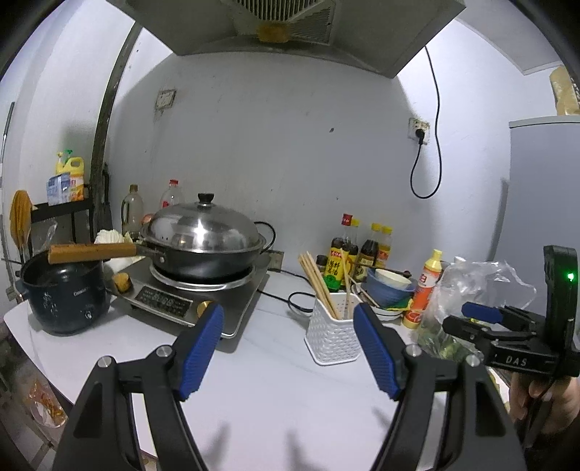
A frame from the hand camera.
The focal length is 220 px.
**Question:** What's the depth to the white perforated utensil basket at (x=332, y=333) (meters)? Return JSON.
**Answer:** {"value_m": 0.371}

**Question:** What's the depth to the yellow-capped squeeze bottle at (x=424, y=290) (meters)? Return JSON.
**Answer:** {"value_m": 0.517}

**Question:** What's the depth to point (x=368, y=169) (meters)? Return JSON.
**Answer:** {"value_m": 0.715}

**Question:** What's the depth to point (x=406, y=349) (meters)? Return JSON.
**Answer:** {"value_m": 0.072}

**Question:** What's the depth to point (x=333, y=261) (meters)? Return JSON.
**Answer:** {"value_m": 0.681}

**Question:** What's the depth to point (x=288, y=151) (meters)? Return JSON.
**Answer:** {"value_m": 0.721}

